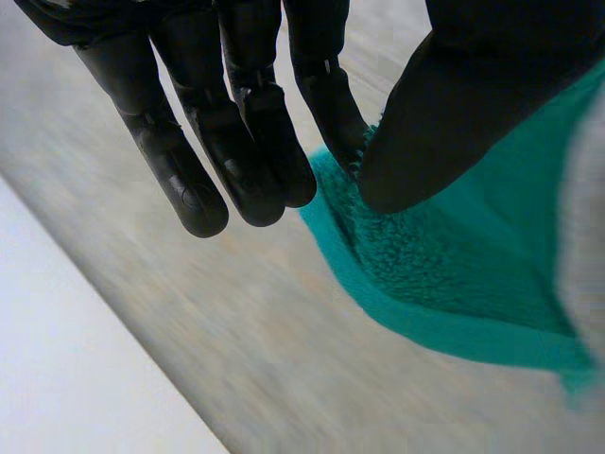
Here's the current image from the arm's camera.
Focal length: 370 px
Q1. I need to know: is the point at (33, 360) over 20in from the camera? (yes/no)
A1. Yes

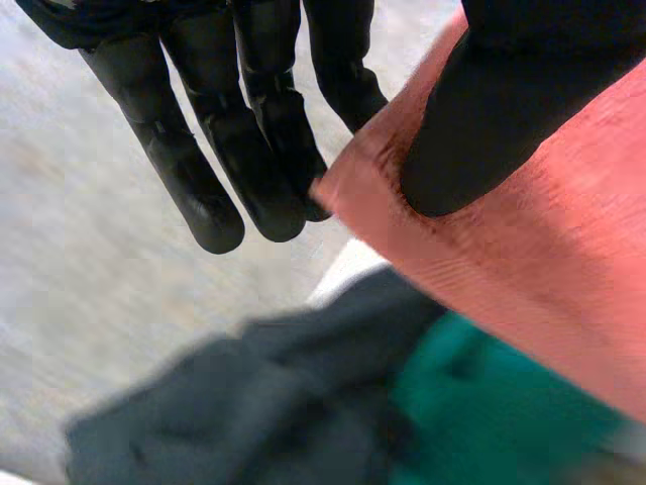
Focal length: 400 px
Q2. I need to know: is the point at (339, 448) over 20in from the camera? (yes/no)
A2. No

